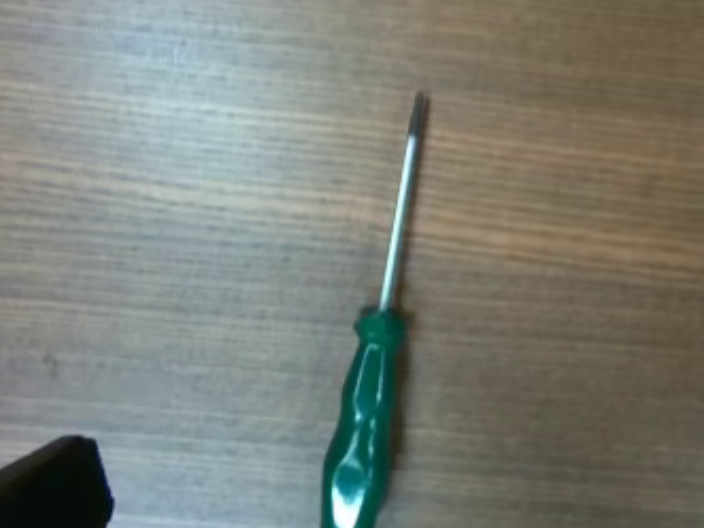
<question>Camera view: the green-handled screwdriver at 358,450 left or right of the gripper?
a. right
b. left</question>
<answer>b. left</answer>
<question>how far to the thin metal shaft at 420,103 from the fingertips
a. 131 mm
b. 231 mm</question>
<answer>a. 131 mm</answer>
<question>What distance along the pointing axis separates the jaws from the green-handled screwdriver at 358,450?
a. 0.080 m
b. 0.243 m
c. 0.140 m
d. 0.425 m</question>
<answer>a. 0.080 m</answer>
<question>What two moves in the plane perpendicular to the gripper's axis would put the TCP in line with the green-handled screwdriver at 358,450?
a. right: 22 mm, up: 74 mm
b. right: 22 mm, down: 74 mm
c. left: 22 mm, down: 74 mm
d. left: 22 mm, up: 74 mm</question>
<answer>c. left: 22 mm, down: 74 mm</answer>
